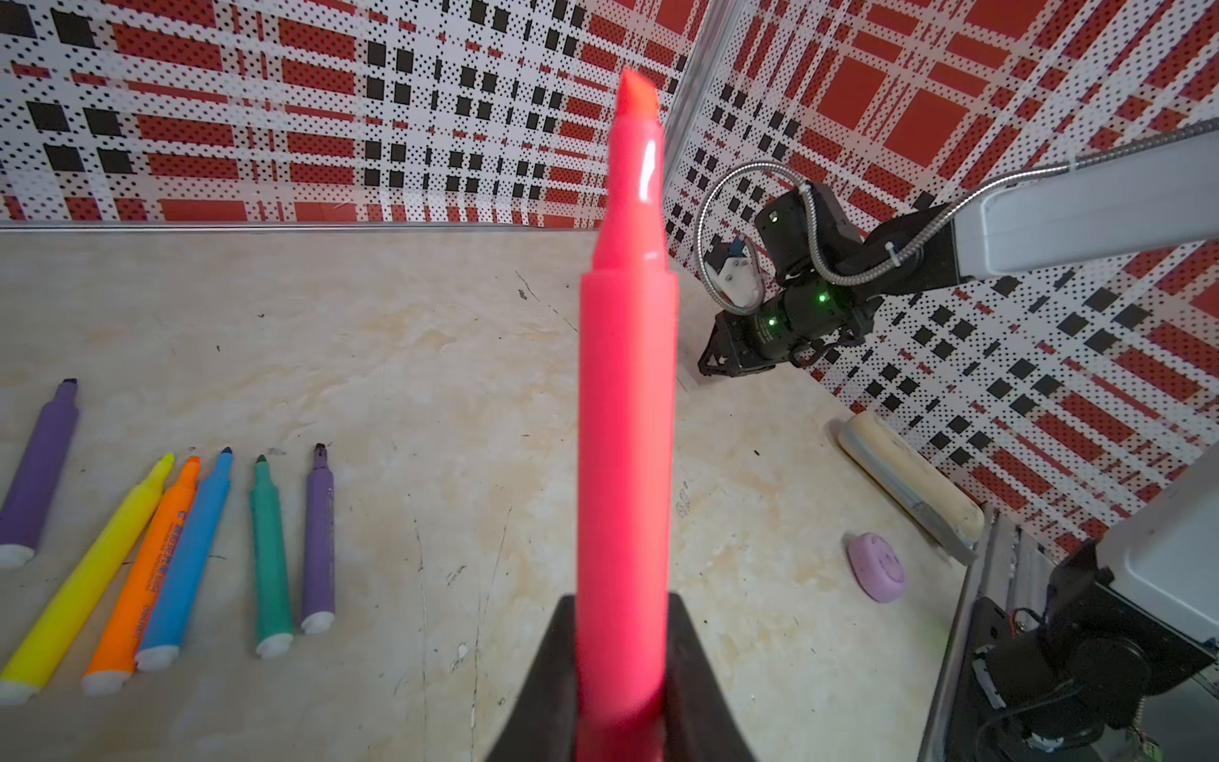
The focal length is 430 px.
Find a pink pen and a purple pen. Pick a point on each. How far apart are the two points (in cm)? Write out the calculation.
Pink pen: at (628, 287), depth ≈ 5.6 cm
Purple pen: at (319, 487), depth ≈ 28.0 cm
Difference across the image ≈ 21.2 cm
Depth difference = 28.0 - 5.6 = 22.4 cm
Distance = sqrt(difference across the image^2 + depth difference^2) = sqrt(21.2^2 + 22.4^2) = 30.8 cm
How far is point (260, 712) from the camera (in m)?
0.208
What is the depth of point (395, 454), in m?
0.330
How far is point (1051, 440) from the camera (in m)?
0.549
